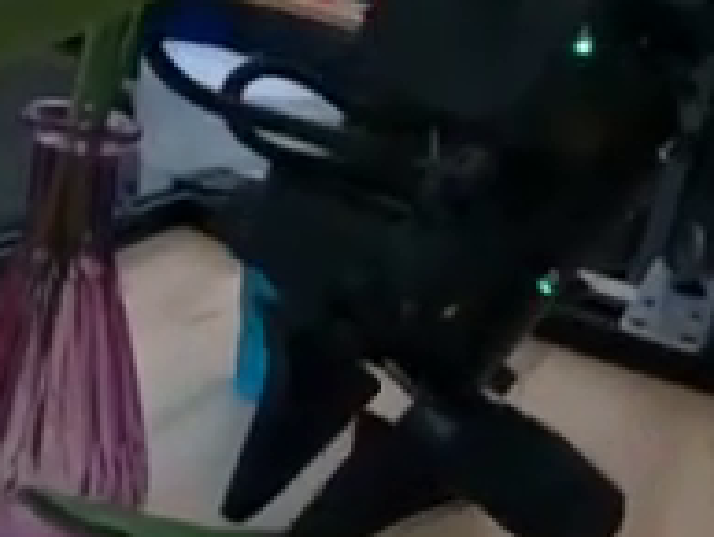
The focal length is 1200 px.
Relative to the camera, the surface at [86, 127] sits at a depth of 14.1 in.
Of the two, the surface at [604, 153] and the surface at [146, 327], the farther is the surface at [146, 327].
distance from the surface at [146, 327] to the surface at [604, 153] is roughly 12.0 in
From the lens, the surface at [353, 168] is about 14.0 in away.
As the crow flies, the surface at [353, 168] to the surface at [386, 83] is 1.2 in.
